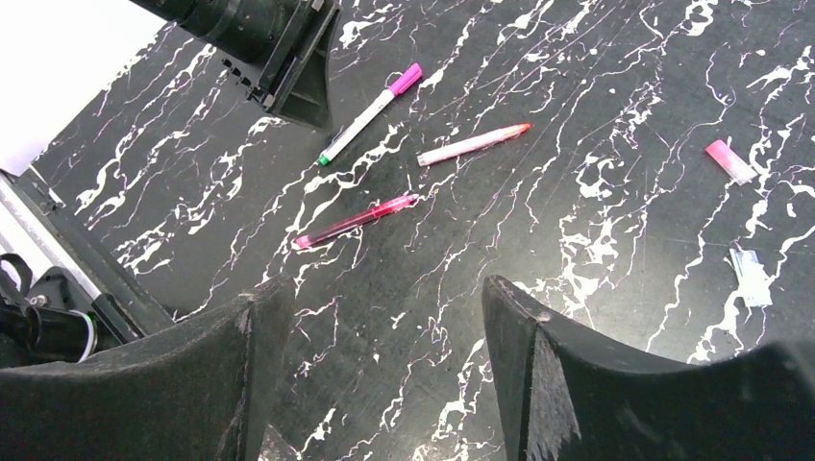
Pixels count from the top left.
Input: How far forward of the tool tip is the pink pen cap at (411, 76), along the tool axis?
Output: About 12.3in.
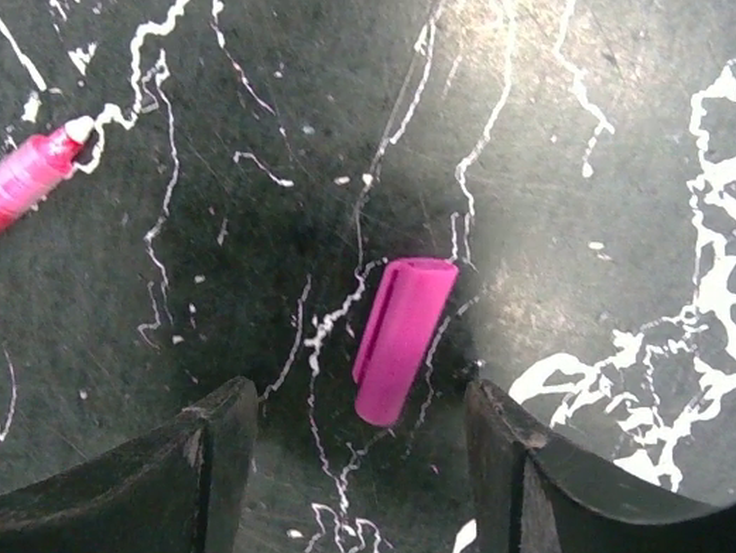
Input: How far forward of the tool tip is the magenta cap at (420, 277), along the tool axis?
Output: About 0.4in.
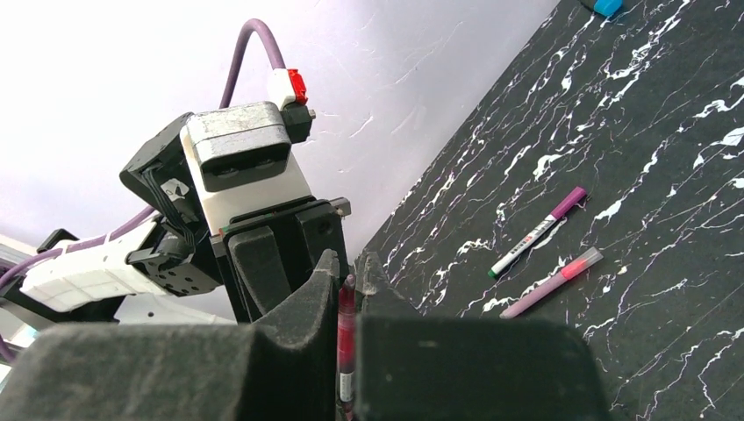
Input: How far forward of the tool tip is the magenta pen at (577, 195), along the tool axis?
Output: About 7.6in.
